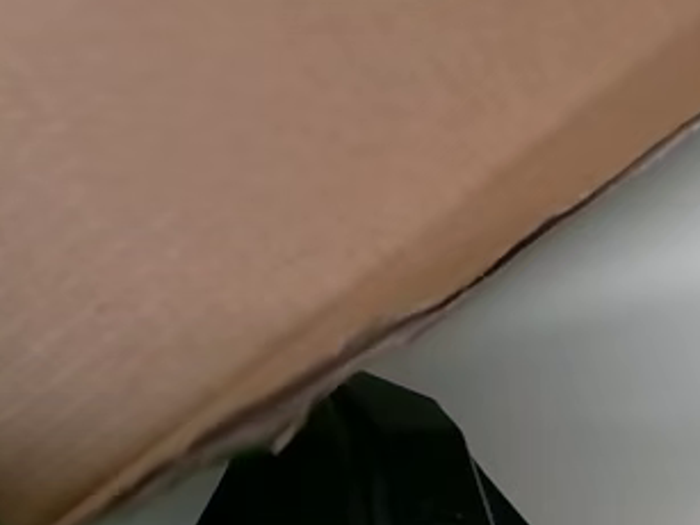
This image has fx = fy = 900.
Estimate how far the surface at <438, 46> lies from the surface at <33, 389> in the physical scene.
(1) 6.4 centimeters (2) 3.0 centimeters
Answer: 1
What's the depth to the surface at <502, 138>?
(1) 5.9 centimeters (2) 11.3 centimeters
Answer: 2
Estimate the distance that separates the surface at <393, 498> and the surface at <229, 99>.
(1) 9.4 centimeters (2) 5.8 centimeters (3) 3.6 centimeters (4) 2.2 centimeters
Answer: 2
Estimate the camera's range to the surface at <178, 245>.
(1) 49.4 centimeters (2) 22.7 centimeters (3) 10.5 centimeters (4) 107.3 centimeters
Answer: 3
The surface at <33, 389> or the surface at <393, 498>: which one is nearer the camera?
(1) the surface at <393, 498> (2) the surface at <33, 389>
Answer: 1
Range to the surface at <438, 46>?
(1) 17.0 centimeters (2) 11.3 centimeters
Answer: 2
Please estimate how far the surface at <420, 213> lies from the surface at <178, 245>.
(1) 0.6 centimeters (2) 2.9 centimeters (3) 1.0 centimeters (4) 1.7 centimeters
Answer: 2
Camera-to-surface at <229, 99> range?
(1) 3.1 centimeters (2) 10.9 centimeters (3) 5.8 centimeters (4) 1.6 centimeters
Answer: 2
